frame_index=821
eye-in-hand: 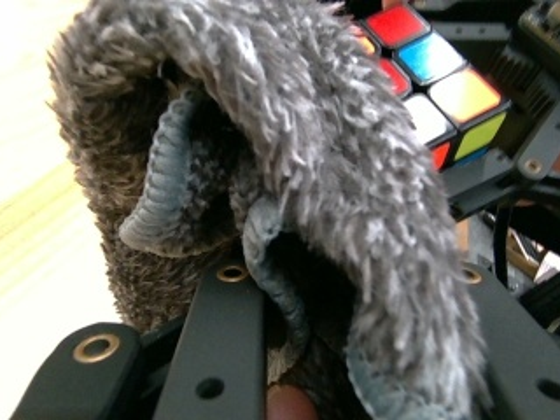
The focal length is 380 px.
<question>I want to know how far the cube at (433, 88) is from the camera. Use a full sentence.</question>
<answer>Measured from the camera, the cube at (433, 88) is 145 millimetres away.</answer>
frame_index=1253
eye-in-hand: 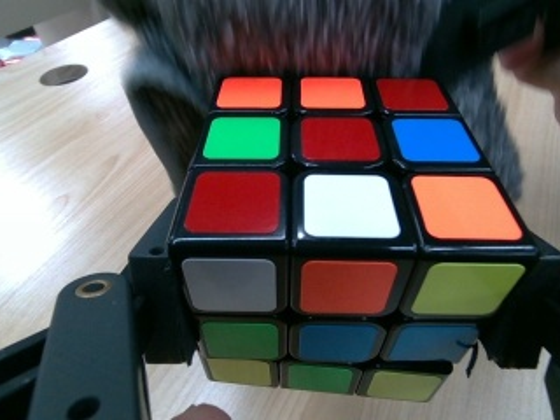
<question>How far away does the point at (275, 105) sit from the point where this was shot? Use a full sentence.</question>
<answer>The distance from the camera to the point at (275, 105) is 94 millimetres.</answer>
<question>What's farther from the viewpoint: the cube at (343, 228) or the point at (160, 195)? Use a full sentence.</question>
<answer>Between the point at (160, 195) and the cube at (343, 228), the one that lies farther from the camera is the point at (160, 195).</answer>
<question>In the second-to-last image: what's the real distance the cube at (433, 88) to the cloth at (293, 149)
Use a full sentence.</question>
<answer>As the crow flies, the cube at (433, 88) to the cloth at (293, 149) is 111 millimetres.</answer>
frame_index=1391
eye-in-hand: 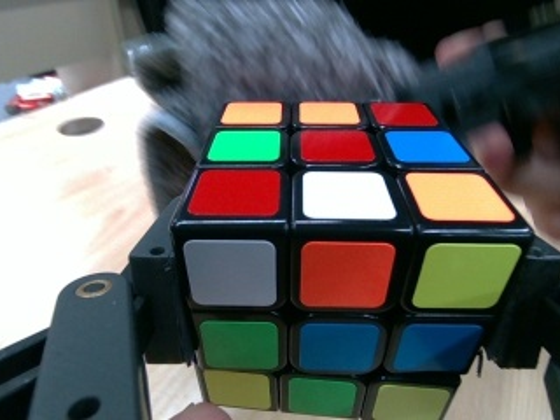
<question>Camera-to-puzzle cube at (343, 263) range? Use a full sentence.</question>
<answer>Along the camera's viewing axis, the puzzle cube at (343, 263) is 68 millimetres out.</answer>
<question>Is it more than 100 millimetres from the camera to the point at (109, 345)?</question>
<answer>nope</answer>
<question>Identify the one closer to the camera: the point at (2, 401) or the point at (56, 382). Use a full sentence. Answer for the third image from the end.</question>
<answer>Out of the point at (2, 401) and the point at (56, 382), closest to the camera is the point at (56, 382).</answer>
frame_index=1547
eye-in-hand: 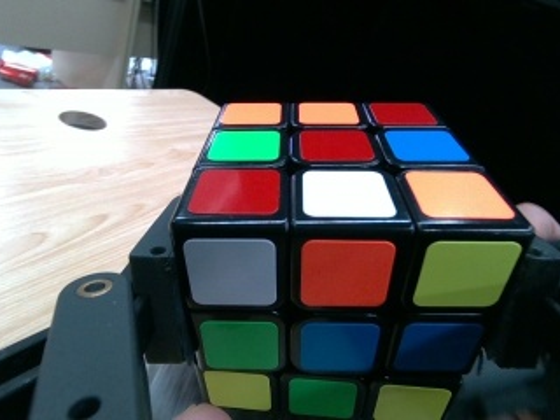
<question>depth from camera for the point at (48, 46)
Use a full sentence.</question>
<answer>Along the camera's viewing axis, the point at (48, 46) is 1535 millimetres out.</answer>
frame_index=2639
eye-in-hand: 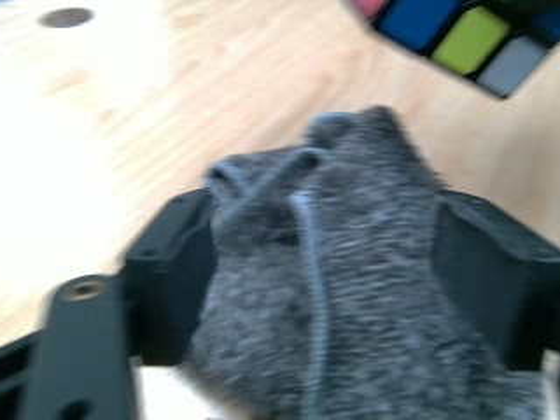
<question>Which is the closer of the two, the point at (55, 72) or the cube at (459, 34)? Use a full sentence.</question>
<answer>Between the point at (55, 72) and the cube at (459, 34), the one more in the foreground is the cube at (459, 34).</answer>
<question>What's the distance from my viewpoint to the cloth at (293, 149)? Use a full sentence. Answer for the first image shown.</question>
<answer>The range from the camera to the cloth at (293, 149) is 59 millimetres.</answer>
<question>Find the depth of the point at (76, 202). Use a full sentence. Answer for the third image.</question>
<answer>Measured from the camera, the point at (76, 202) is 328 millimetres away.</answer>
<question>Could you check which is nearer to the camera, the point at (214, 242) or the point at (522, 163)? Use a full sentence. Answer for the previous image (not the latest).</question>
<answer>Between the point at (522, 163) and the point at (214, 242), the nearer to the camera turns out to be the point at (214, 242).</answer>
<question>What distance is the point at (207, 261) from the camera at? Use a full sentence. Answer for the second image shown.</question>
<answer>The depth at the point at (207, 261) is 69 millimetres.</answer>
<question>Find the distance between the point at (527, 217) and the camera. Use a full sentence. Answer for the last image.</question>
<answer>Measured from the camera, the point at (527, 217) is 206 millimetres away.</answer>
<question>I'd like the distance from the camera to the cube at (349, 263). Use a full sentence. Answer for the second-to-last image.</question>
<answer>The range from the camera to the cube at (349, 263) is 71 millimetres.</answer>
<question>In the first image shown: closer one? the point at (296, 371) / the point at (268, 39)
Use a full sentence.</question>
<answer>The point at (296, 371) and the point at (268, 39) differ in depth, and the closer of them is the point at (268, 39).</answer>
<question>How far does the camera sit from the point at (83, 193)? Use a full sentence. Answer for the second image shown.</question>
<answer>The distance between the camera and the point at (83, 193) comes out to 273 millimetres.</answer>
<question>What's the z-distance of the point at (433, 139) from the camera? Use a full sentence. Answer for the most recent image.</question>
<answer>The depth at the point at (433, 139) is 251 millimetres.</answer>
